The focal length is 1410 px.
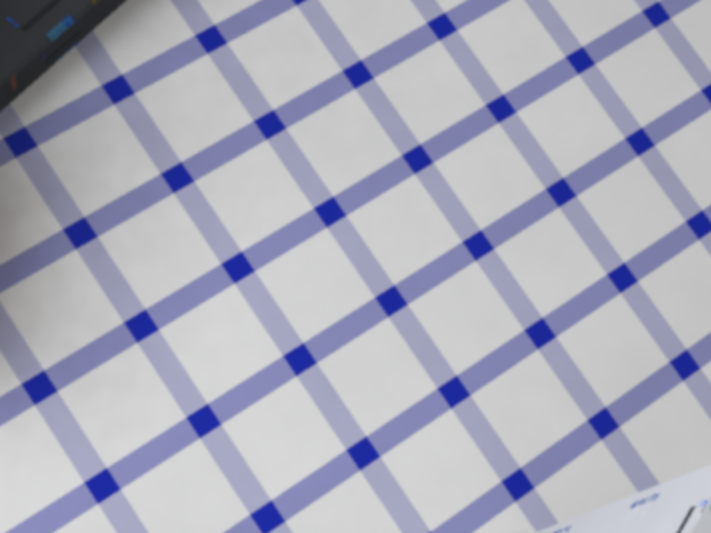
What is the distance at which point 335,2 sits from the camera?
0.633 metres

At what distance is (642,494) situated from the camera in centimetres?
44.2

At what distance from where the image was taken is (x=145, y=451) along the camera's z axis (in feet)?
1.859

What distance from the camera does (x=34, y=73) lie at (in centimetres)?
59.6

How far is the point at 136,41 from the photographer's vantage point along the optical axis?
61.5cm

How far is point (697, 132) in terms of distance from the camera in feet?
2.105

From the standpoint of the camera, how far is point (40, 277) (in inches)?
22.84

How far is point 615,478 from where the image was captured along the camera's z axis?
0.591m
